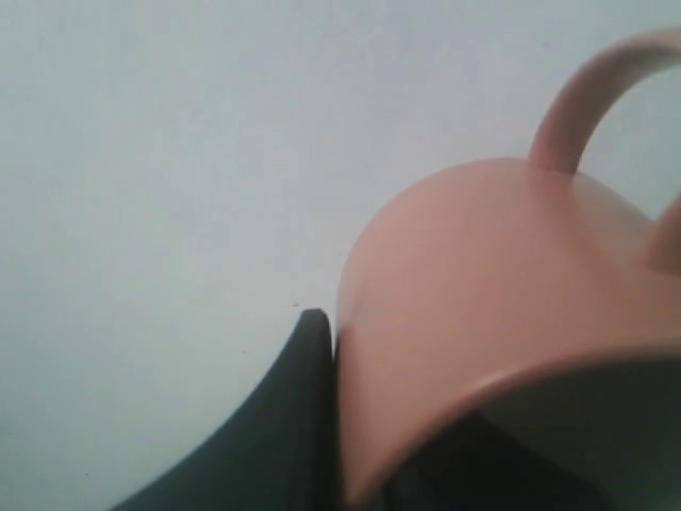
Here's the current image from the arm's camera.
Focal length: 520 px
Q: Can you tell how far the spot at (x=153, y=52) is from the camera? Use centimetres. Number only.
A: 15.8
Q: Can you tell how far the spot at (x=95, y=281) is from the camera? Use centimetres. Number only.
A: 17.1
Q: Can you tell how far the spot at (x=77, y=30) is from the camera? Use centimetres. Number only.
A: 15.6
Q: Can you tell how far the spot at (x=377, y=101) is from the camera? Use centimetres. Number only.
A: 16.4
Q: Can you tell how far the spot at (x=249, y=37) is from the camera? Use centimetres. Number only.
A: 15.8
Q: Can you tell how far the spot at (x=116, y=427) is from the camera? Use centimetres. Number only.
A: 18.4
